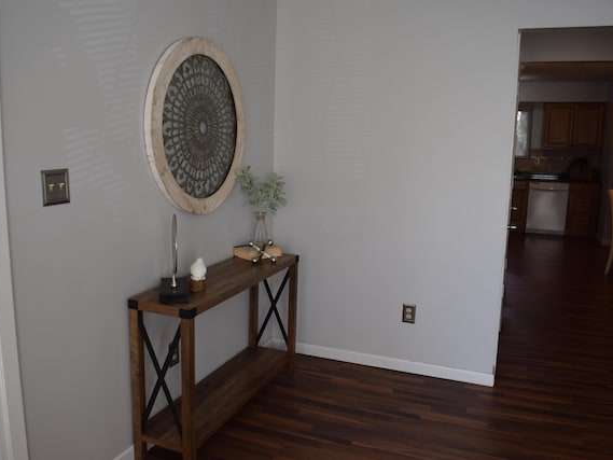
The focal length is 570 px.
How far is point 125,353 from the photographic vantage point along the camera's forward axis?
2340 mm

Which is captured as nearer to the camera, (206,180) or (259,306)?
(206,180)

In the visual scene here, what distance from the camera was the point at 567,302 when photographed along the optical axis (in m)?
5.18

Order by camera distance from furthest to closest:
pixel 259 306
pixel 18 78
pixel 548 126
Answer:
pixel 548 126, pixel 259 306, pixel 18 78

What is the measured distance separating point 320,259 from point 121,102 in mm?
1793

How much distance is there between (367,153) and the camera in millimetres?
3440

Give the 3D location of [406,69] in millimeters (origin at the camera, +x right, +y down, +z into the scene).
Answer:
(573, -918, 3296)

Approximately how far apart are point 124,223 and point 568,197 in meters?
8.14

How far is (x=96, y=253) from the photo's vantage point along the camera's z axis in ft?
7.06

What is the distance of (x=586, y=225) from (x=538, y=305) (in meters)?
4.49

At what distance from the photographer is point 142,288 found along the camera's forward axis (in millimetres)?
2437

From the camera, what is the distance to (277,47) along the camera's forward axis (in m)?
3.53

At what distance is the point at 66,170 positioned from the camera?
1.96 meters

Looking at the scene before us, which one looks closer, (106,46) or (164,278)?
(106,46)

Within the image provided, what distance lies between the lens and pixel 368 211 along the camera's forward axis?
11.5ft

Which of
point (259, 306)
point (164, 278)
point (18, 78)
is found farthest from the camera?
point (259, 306)

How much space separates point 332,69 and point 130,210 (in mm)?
1667

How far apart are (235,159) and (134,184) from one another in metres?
0.85

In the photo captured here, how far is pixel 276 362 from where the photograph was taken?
326cm

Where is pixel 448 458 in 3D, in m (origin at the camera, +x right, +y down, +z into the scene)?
(0.64, 1.03, 2.61)

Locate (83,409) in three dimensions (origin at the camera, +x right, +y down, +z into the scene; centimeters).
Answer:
(-84, 68, 215)

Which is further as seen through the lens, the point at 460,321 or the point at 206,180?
the point at 460,321

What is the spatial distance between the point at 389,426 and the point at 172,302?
1.33 metres
